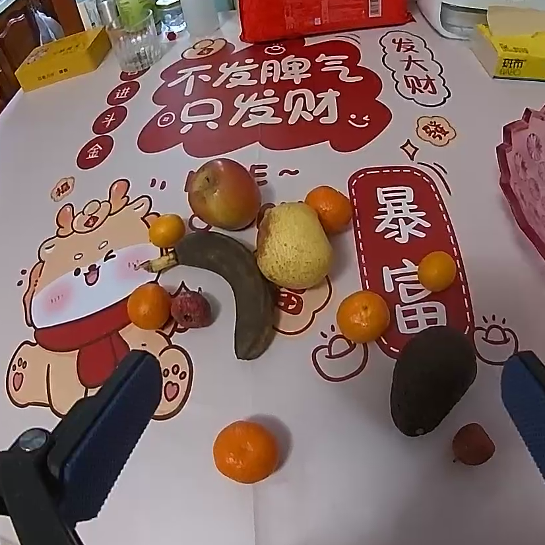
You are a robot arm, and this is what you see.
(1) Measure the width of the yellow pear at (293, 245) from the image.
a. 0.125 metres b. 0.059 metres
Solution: b.
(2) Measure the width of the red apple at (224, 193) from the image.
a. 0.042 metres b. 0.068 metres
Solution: b.
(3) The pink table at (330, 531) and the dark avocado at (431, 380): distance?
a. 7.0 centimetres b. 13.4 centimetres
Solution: b.
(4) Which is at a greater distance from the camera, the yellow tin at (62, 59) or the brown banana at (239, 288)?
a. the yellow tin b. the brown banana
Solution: a.
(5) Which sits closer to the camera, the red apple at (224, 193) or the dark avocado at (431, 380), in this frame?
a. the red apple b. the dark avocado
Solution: b.
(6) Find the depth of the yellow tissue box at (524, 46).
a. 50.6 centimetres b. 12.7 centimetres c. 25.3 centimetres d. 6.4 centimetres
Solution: a.
